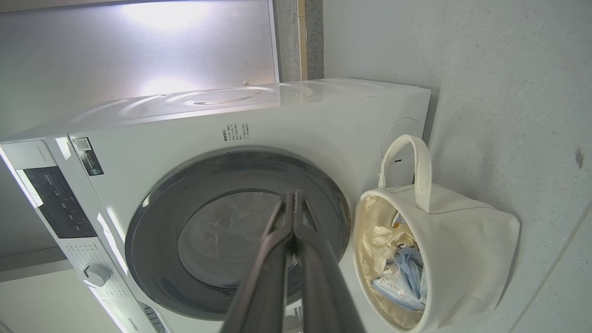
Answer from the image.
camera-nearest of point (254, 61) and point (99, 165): point (99, 165)
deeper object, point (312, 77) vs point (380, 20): point (312, 77)
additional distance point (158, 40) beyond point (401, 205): 27.2 inches
